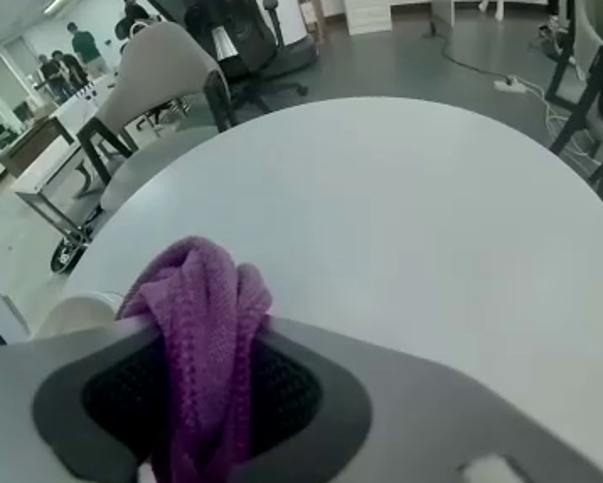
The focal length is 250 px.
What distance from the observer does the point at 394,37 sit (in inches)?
69.78

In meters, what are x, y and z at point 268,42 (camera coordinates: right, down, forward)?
(-0.098, -0.968, 1.033)

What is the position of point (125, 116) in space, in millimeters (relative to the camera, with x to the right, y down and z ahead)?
(-591, -426, 664)

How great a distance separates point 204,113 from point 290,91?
0.66 meters

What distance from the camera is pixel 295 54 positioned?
60.27 inches

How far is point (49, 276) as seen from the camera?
130.0cm

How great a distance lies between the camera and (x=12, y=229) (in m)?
1.70

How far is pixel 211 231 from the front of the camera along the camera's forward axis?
210 mm

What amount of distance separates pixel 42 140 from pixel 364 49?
137.50 inches

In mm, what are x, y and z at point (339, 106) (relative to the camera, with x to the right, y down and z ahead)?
(49, -144, 266)

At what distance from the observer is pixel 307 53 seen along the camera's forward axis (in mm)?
1578

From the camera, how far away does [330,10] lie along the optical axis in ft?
6.84

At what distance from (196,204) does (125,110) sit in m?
0.76

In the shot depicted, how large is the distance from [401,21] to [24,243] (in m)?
4.30

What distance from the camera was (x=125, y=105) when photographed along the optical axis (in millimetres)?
640

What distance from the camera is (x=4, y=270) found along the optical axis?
138.0cm
